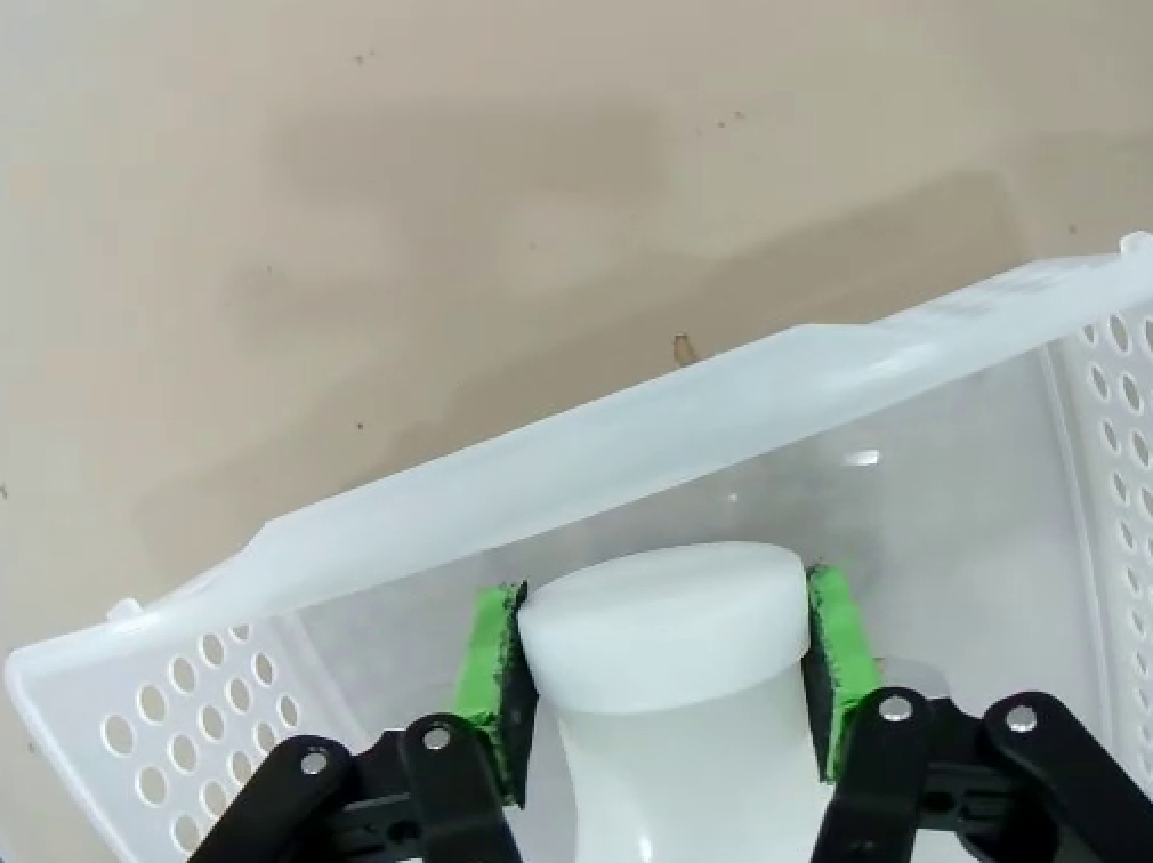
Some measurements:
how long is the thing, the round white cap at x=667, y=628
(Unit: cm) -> 4.8
